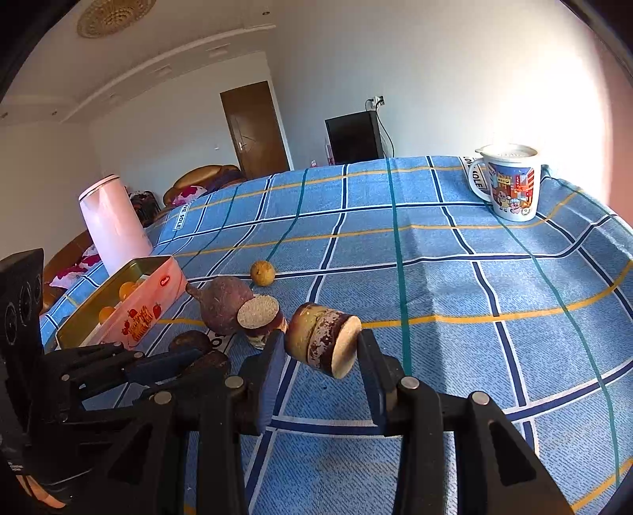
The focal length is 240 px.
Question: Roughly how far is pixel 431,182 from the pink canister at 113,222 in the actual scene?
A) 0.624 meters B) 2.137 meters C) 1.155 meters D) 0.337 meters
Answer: A

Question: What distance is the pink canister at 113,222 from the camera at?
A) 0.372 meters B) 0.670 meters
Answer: A

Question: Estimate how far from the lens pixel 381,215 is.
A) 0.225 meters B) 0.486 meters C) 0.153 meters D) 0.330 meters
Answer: D

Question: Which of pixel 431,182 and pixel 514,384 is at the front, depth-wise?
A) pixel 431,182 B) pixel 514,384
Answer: B

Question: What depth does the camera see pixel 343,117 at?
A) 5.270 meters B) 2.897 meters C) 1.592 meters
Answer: C

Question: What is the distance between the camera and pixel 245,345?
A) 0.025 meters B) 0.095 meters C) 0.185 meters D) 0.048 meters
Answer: C

